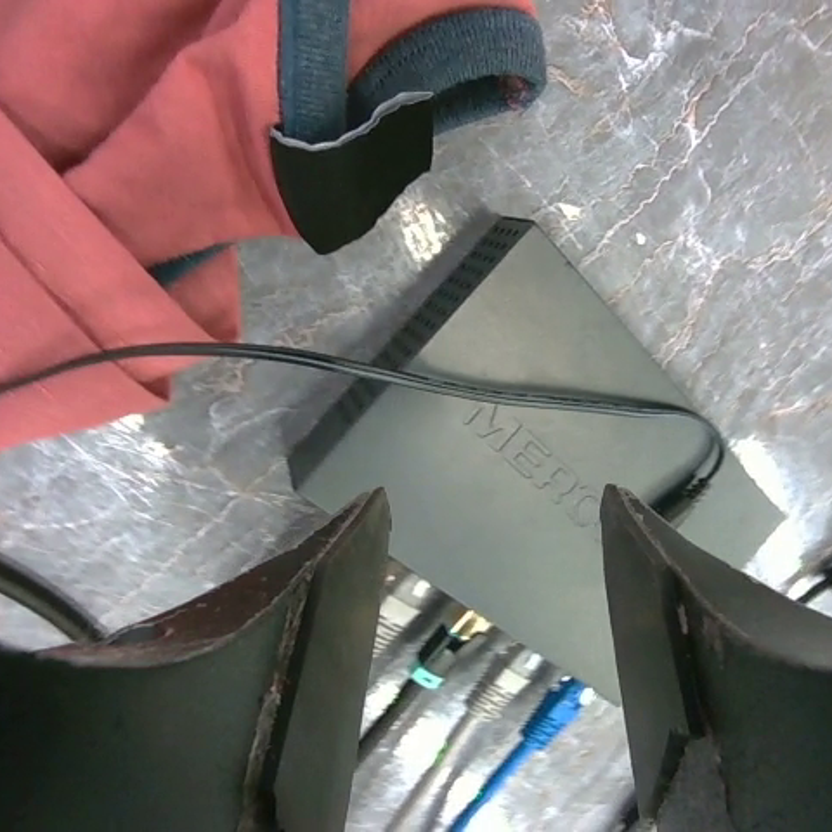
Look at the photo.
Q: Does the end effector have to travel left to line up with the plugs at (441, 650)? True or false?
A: True
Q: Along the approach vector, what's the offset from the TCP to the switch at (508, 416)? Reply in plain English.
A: It's 1.9 in.
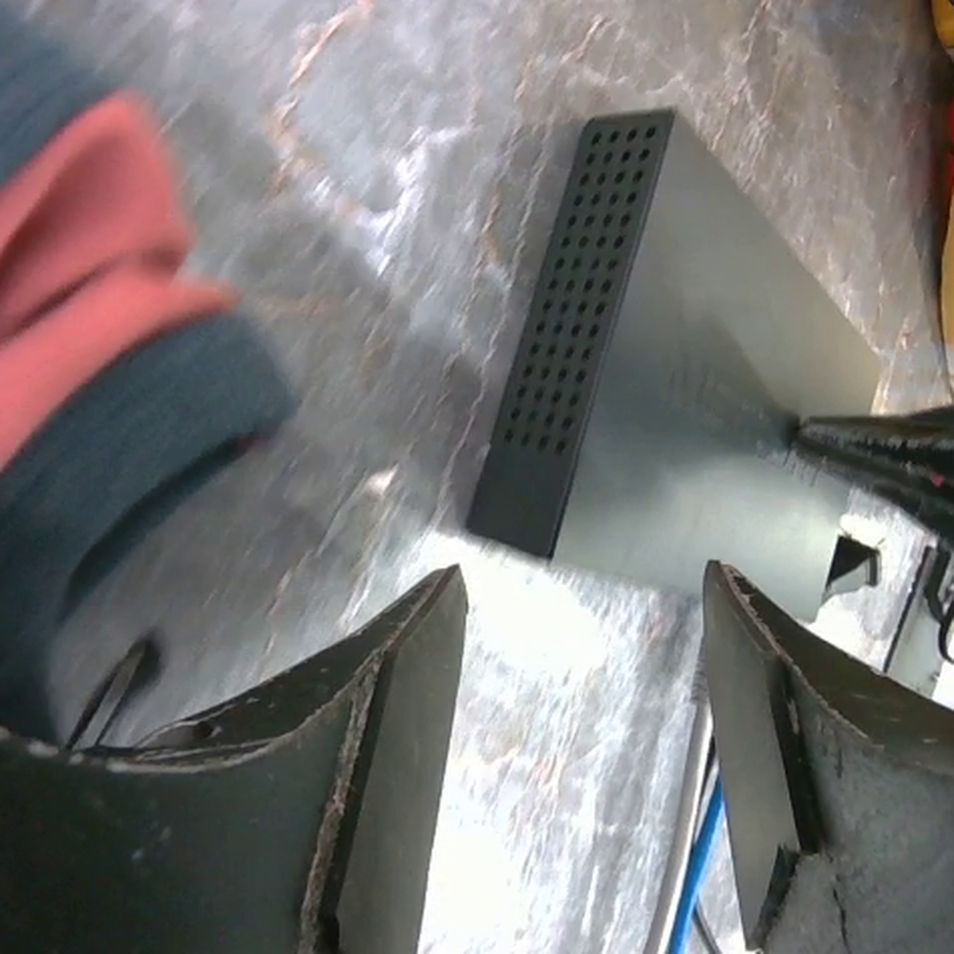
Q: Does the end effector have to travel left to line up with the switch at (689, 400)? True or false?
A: False
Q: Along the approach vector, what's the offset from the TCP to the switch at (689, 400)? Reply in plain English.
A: It's 2.1 in.
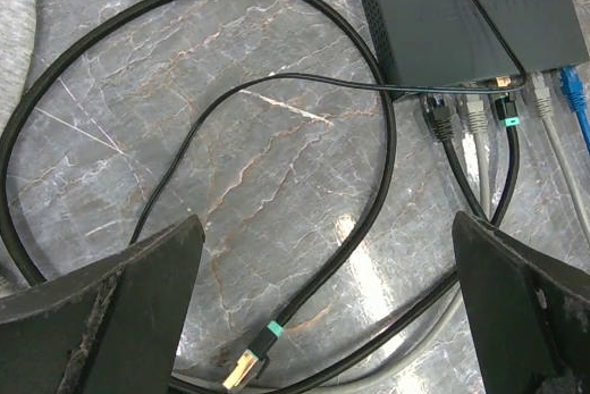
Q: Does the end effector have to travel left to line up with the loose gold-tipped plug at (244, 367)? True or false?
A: True
